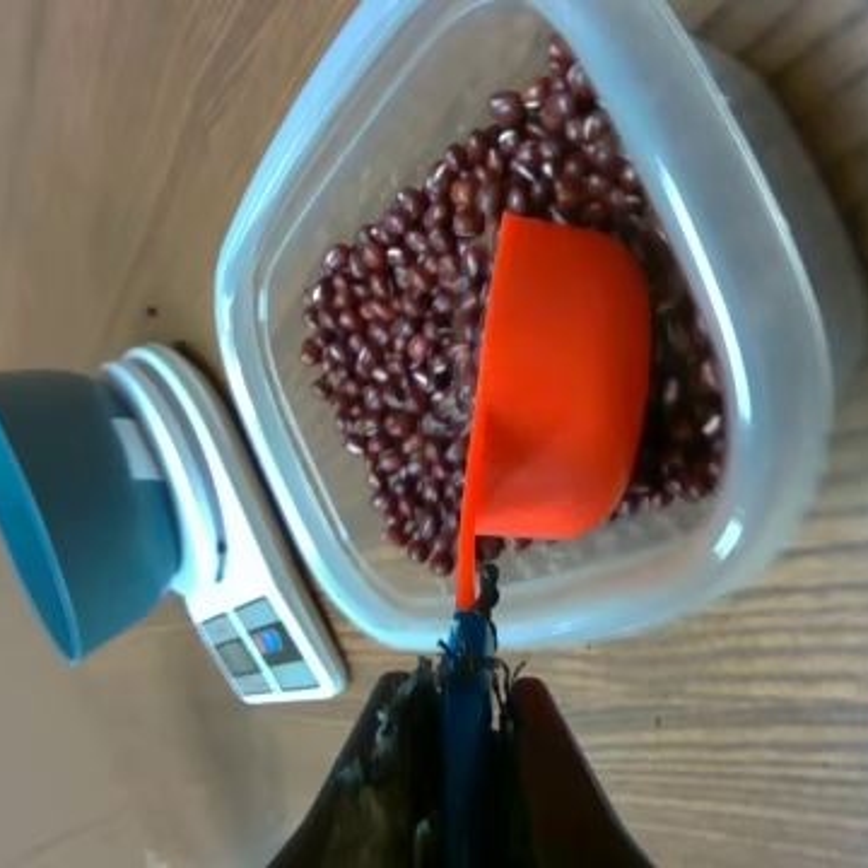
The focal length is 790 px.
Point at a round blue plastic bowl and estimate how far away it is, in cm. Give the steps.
Pixel: (85, 517)
Opposite edges: (18, 371), (134, 620)
Size in pixels = √((134 - 18)² + (620 - 371)²) = 275 px
True size ≈ 14.0 cm
Distance from the camera = focal length · true size / size in pixels = 790 · 14.0 / 275 = 40.2 cm
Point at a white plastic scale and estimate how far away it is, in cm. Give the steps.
Pixel: (261, 628)
Opposite edges: (136, 348), (290, 699)
Size in pixels = √((290 - 136)² + (699 - 348)²) = 383 px
True size ≈ 21.4 cm
Distance from the camera = focal length · true size / size in pixels = 790 · 21.4 / 383 = 44.1 cm
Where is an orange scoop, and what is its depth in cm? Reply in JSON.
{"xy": [567, 314], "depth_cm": 13.8}
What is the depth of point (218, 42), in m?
0.319
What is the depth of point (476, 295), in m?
0.181
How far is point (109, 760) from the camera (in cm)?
107.6
